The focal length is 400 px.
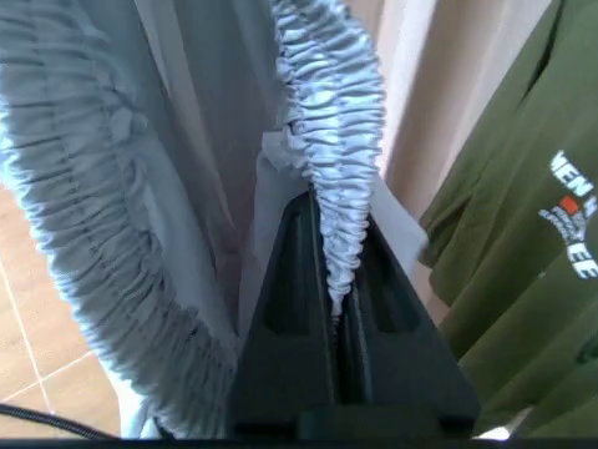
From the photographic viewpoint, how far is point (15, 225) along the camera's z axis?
1.357m

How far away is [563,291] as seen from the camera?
27.1 centimetres

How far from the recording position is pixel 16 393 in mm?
981

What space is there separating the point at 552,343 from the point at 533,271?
0.058m

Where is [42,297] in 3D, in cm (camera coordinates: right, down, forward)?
(-74.9, 21.3, 116.8)

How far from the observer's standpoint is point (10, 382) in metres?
0.999

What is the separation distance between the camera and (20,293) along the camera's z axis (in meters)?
1.174

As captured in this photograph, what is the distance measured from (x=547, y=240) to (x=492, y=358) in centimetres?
11.0

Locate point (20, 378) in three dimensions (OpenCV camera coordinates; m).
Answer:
(-0.703, 0.389, 1.005)

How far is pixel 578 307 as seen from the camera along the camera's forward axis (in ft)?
0.870

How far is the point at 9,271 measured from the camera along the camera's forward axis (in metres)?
1.229

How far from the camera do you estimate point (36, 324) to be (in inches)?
43.63

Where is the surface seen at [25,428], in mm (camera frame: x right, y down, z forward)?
(-638, 476, 928)

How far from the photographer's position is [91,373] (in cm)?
101.8
